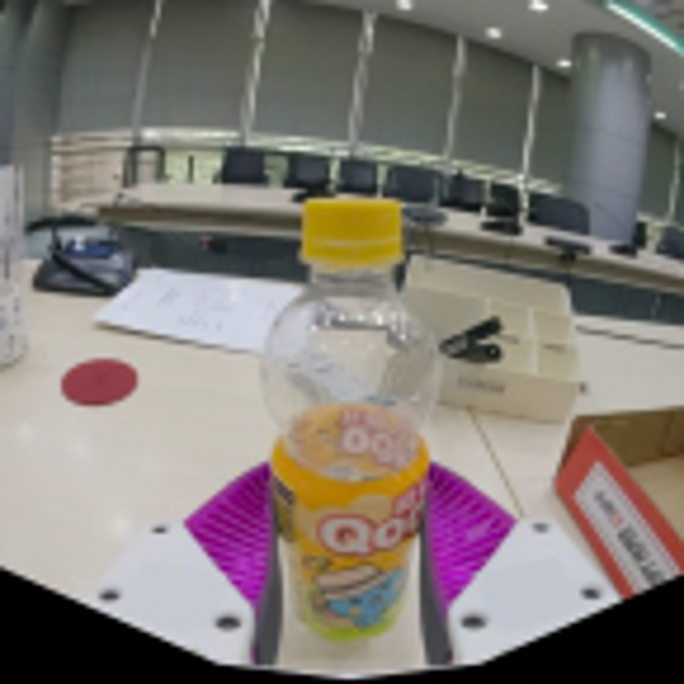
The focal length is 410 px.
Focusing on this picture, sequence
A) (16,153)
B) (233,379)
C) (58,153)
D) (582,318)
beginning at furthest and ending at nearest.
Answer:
(58,153) → (16,153) → (582,318) → (233,379)

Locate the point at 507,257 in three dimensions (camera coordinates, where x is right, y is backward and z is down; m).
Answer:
(0.750, -1.740, -0.376)

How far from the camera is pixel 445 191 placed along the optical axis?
17.365ft

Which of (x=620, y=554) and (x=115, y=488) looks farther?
(x=115, y=488)

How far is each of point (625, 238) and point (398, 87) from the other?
3433mm

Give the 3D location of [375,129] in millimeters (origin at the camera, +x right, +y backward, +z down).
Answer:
(427, -4883, -2763)

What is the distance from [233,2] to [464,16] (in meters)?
2.893

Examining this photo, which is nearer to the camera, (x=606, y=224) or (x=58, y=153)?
(x=606, y=224)

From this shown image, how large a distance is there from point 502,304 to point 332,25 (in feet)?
17.589

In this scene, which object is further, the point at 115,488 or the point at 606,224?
the point at 606,224

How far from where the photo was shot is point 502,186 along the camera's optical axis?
5390mm

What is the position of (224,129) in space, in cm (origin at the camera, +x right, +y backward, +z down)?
(-148.1, -446.9, -259.1)

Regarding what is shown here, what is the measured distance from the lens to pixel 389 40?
14.183 feet

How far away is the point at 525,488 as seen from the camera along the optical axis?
32.3 cm

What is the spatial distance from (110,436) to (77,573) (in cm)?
15.0

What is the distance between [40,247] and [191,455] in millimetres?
4386

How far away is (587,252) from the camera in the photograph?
1739mm

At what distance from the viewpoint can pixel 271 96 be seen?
4.411 metres

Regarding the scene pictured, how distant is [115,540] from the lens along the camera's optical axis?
0.739 feet

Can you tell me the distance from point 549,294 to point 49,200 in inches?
224.14

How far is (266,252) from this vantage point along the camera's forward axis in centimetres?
197.8

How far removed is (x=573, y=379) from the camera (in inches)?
15.98

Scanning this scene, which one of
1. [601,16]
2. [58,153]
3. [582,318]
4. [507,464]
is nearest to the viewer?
[507,464]
